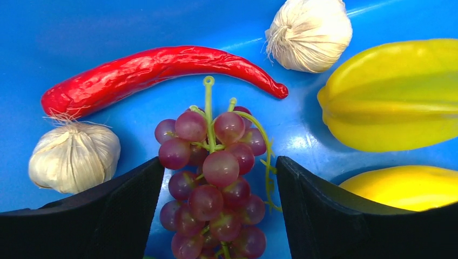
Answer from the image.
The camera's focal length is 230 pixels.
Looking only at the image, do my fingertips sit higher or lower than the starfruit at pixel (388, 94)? The fingertips are lower in the image.
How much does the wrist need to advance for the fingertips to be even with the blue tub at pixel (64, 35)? Counting only the direction the gripper points, the blue tub at pixel (64, 35) is ahead of the jaw tips by 3.8 cm.
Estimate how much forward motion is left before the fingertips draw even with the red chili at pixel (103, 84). The red chili at pixel (103, 84) lies ahead of the gripper tips, along the gripper axis, by 3.3 cm.
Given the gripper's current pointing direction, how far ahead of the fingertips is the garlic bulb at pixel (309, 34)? Moving straight along its axis, the tool tip reaches the level of the garlic bulb at pixel (309, 34) after 3.9 cm.
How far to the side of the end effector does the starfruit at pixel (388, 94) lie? The left/right gap between the gripper fingers and the starfruit at pixel (388, 94) measures 8.6 cm right.
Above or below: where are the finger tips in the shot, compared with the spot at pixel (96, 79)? In the shot, the finger tips are below the spot at pixel (96, 79).
